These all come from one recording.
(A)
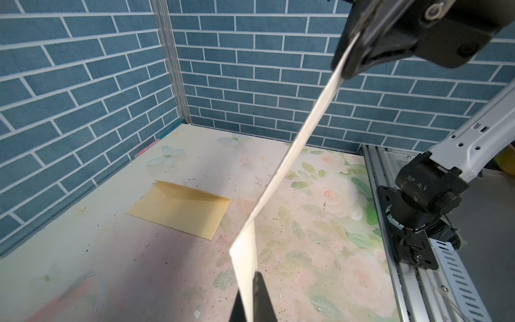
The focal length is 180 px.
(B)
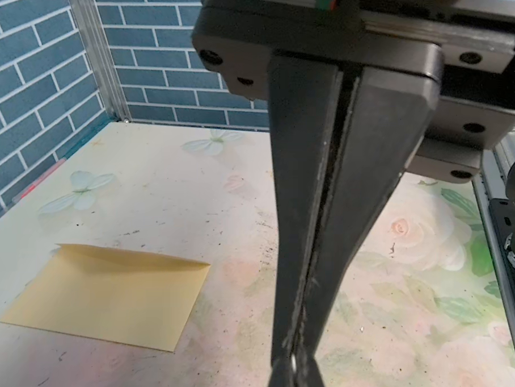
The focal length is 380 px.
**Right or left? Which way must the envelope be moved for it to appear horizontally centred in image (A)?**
right

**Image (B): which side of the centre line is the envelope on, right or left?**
left

